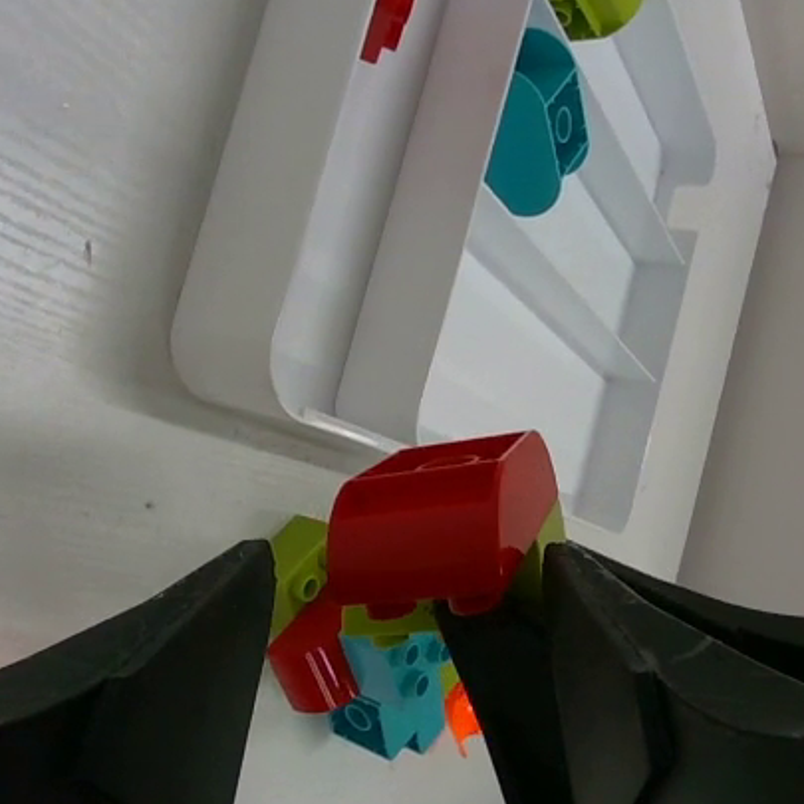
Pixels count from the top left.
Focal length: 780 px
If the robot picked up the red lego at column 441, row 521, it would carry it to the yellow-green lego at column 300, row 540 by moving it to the left in the frame.
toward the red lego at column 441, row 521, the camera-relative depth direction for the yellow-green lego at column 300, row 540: closer
